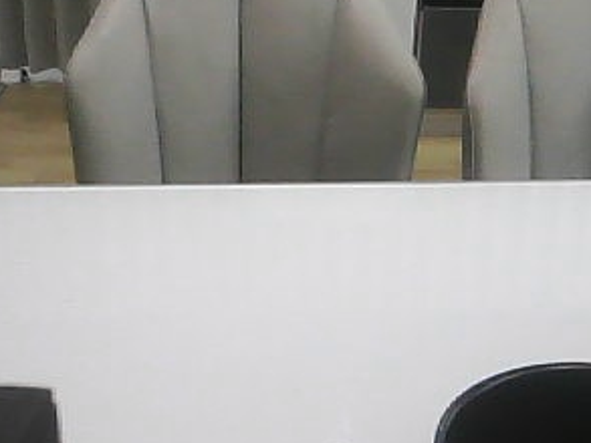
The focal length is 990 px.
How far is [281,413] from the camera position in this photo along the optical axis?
0.602m

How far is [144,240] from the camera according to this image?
83.3 cm

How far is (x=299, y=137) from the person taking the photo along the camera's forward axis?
1377 mm

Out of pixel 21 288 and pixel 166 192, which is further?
pixel 166 192

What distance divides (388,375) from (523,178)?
2.627 ft

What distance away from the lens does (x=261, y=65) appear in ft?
4.486

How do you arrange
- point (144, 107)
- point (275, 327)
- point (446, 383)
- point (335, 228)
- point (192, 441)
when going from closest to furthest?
point (192, 441)
point (446, 383)
point (275, 327)
point (335, 228)
point (144, 107)

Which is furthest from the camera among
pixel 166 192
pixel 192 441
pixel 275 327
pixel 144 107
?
pixel 144 107

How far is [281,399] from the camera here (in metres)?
0.617

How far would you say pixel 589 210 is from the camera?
92.1 cm

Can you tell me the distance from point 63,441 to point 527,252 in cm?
42.5

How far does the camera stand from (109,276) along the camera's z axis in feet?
2.535

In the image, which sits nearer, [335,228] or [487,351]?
[487,351]

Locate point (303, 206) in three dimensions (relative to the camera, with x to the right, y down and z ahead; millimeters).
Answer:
(8, -14, 911)

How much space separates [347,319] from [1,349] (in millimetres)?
235

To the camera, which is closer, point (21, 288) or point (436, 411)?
point (436, 411)

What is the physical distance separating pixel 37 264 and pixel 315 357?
0.253 meters

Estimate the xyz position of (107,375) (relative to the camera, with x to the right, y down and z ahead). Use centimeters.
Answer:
(-11.9, 9.8, 64.0)

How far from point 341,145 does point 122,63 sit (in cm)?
30.8

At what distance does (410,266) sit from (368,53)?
0.579m

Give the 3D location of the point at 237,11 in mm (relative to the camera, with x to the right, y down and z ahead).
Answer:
(-79, -288, 1367)

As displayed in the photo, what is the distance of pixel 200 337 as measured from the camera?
0.688 m

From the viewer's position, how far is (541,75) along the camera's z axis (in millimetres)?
1363
